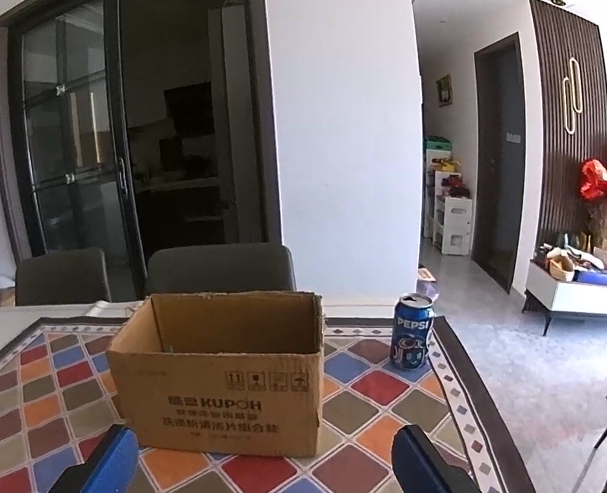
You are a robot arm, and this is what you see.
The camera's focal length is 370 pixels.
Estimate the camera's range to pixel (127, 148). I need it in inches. 62.7 inches
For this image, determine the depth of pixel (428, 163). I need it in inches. 154.3 inches
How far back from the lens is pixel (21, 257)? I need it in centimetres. 166.3 centimetres
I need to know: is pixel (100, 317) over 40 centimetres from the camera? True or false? true
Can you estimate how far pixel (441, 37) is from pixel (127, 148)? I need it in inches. 138.4 inches
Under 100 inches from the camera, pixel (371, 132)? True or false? true
